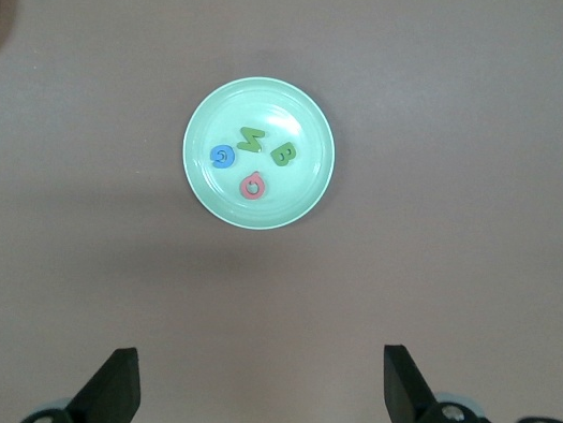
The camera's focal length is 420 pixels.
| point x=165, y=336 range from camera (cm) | 61.9 |
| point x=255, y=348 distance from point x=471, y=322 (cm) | 31.7 |
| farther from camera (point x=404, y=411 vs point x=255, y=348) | point x=255, y=348 |
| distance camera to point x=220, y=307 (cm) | 60.8 |
